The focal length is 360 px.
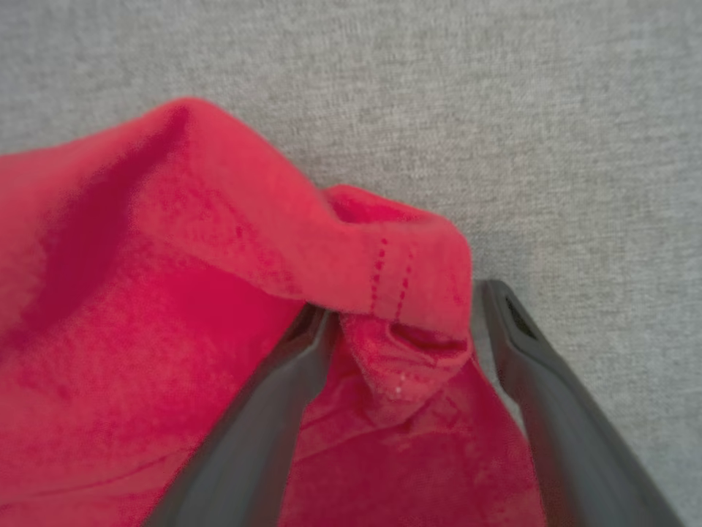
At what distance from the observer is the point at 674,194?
0.080 m

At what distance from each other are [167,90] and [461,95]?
7.4 centimetres

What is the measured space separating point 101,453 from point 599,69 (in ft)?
0.542

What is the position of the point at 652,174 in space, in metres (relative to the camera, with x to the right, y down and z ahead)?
(0.075, -0.022, 0.080)

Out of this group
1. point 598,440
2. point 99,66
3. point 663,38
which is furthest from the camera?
point 99,66

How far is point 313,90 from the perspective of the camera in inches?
3.56

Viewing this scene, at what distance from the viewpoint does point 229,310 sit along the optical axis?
0.098 m

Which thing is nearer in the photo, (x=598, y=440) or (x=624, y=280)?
(x=598, y=440)

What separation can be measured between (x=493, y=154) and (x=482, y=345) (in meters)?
0.049

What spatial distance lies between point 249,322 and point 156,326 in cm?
2.5

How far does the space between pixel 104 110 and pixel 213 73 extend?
3.1 cm

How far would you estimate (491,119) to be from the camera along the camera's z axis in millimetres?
85

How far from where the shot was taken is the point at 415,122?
8.7 cm

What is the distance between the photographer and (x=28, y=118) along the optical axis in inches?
4.06

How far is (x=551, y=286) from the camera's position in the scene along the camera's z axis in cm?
8.7

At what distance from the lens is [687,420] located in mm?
87

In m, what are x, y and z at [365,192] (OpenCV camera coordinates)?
(0.004, -0.017, 0.088)

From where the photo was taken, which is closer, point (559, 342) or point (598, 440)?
point (598, 440)

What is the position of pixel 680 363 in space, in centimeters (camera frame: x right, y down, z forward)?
(8.8, 2.7, 8.4)

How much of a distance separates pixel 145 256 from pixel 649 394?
5.45 inches

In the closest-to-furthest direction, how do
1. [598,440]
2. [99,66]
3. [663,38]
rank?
[598,440], [663,38], [99,66]

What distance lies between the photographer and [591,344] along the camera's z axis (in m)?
0.087

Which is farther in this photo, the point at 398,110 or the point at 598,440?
the point at 398,110
